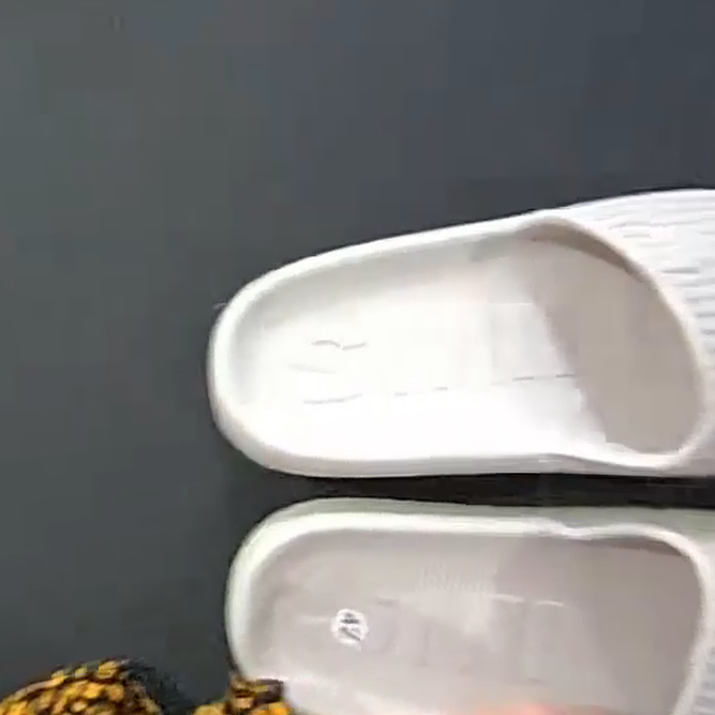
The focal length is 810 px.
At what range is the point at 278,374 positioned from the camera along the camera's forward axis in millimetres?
310

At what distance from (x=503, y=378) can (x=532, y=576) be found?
77 mm

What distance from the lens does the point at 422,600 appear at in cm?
31.3

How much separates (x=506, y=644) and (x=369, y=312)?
0.458 ft

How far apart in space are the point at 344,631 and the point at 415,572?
3.5cm

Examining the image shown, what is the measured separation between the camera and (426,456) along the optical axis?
312mm

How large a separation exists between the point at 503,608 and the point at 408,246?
14.6 cm

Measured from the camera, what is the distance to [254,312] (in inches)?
12.17

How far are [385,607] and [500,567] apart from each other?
0.154 ft

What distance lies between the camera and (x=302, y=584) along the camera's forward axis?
1.012 feet

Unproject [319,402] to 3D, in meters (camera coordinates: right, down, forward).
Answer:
(-0.015, 0.018, 0.312)

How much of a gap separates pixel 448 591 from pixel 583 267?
0.459ft

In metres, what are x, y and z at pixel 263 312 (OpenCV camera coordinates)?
(-0.036, -0.017, 0.310)

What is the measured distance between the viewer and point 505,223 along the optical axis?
0.314 metres

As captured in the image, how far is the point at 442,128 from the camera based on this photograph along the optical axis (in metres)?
0.547

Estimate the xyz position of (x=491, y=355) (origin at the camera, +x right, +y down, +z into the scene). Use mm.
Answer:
(52, -1, 317)

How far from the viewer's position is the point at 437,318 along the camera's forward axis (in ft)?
1.046

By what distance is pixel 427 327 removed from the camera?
31.9cm
